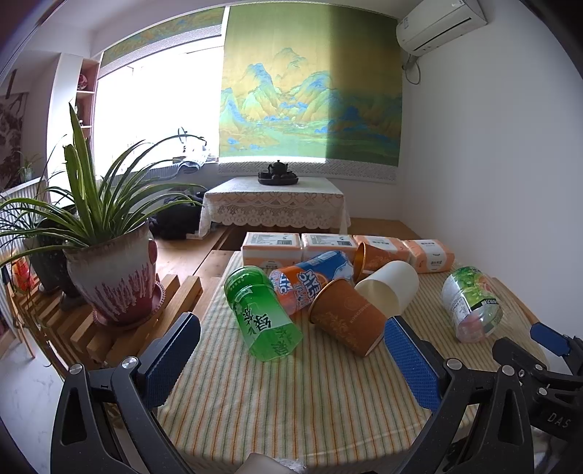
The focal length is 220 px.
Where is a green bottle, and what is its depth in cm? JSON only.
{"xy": [270, 334], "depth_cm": 21.6}
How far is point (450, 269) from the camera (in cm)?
42.6
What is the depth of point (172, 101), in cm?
169.2
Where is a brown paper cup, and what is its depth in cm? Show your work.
Position in the image: (339, 310)
Edge pixels: (334, 337), (363, 297)
Apparent size = sqrt((363 - 334)^2 + (337 - 297)^2) = 49 px
Real size: about 5.7 cm
Distance = focal length * real size / apparent size = 220 * 5.7 / 49 = 25.6 cm
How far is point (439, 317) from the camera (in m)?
0.30
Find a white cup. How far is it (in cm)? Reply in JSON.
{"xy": [393, 285], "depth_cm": 26.4}
